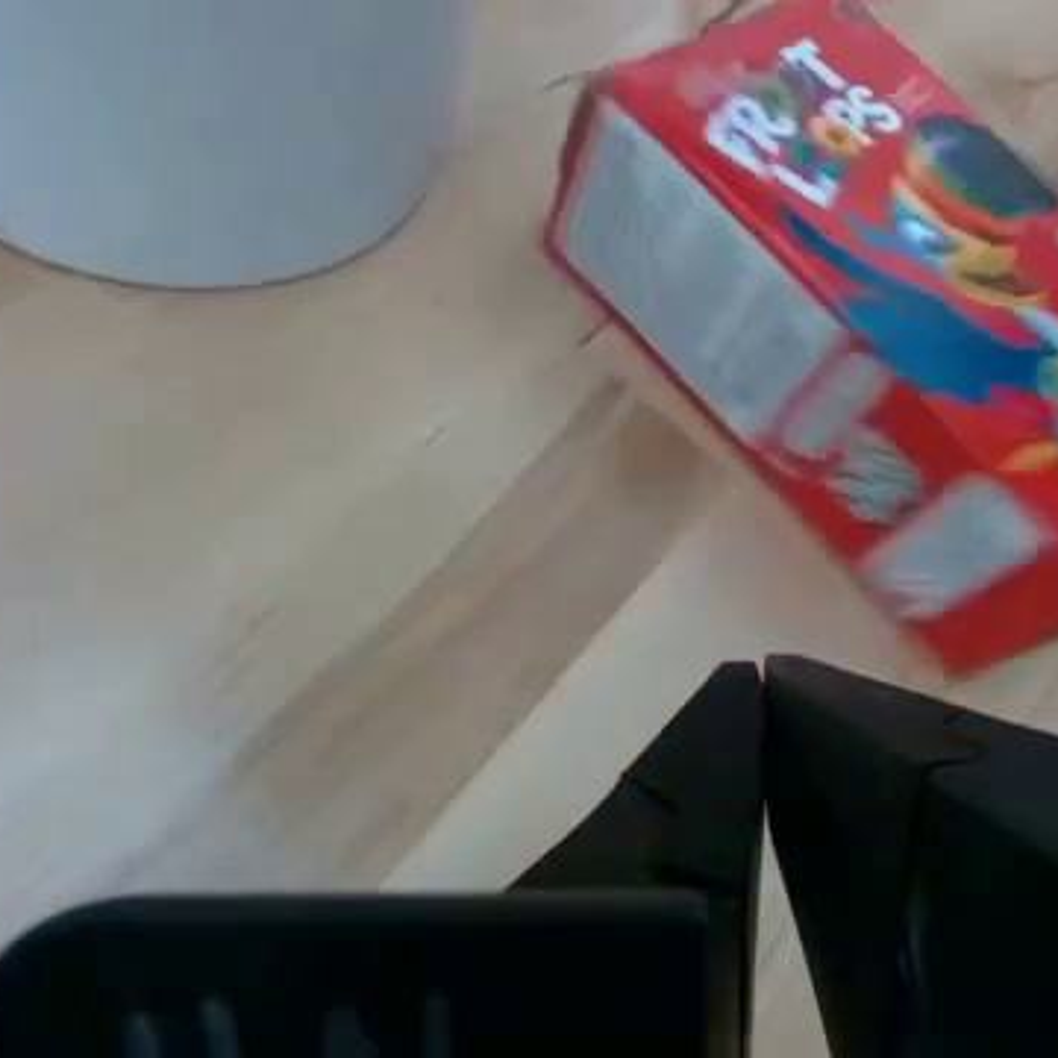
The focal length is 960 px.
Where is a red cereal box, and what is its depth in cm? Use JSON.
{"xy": [944, 365], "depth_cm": 15.5}
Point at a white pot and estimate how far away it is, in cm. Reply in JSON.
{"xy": [180, 142], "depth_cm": 13.0}
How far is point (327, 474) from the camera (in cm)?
15.1
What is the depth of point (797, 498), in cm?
18.2
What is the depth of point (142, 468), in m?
0.14
